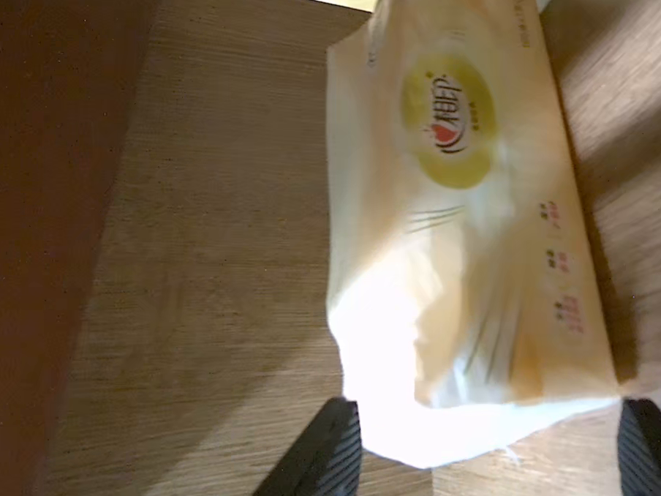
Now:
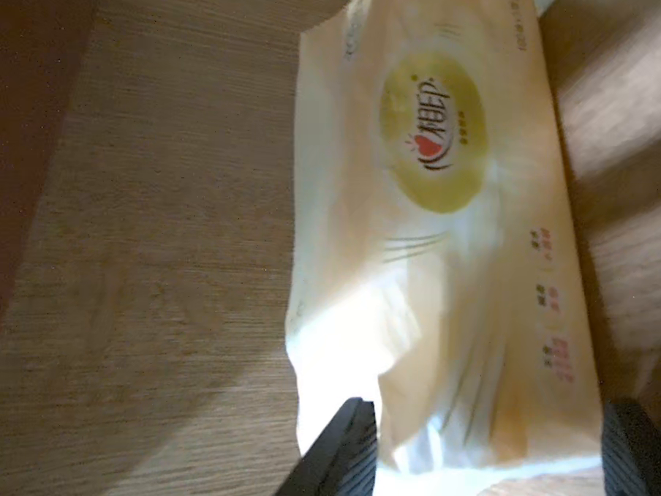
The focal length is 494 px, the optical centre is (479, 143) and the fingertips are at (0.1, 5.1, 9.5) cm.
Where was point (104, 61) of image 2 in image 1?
[157, 85]
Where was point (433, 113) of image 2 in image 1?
[447, 104]
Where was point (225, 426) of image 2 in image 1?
[277, 405]
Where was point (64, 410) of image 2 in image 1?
[138, 392]
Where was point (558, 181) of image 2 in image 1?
[564, 159]
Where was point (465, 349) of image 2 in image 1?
[483, 305]
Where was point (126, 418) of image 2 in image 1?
[191, 398]
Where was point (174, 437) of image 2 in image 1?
[233, 416]
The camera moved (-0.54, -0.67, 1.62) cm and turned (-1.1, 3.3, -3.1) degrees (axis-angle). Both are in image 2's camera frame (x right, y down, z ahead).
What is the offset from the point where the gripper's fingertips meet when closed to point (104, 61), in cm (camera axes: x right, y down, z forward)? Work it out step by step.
Match in image 1: (157, 85)
Lens distortion: small
Without the rotation = (157, 85) rotated by (1.1, -3.3, 3.1) degrees = (118, 54)
Disparity in x = 118 - 104 = 14 px
Pixels from centre = 118 - 479 = -361 px
Depth = (focal length × move right - pixels from centre × move ahead) / disparity = (494 × (-0.54) - (-361) × 1.62) / 14 = (-266.76 - (-584.82)) / 14 = 318.06 / 14 = 22.7 cm
Right of the camera ≈ -17.3 cm
Down from the camera ≈ -3.5 cm
From the fingertips = (right, down, depth) - fingertips = (-17.3, -3.5, 22.7) - (0.1, 5.1, 9.5) = (-17.4, -8.6, 13.2) cm
If I closed now, would that point be between the fingertips? no
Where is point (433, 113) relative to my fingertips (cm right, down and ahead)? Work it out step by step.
Match in image 1: (447, 104)
Lens distortion: small
Without the rotation = (447, 104) rotated by (1.1, -3.3, 3.1) degrees = (421, 92)
Disparity in y = 92 - 113 = -21 px
Pixels from centre = 92 - 143 = -51 px
Depth = (focal length × move down - pixels from centre × move ahead) / disparity = (494 × (-0.67) - (-51) × 1.62) / (-21) = (-330.98 - (-82.62)) / (-21) = -248.36 / (-21) = 11.8 cm
Right of the camera = (x - centre x) × depth / focal length = (433 - 479) × 11.8 / 494 = -1.1 cm
Down from the camera = (y - centre y) × depth / focal length = (113 - 143) × 11.8 / 494 = -0.7 cm
From the fingertips = (right, down, depth) - fingertips = (-1.1, -0.7, 11.8) - (0.1, 5.1, 9.5) = (-1.2, -5.8, 2.3) cm
If I closed now, would that point be between the fingertips? no
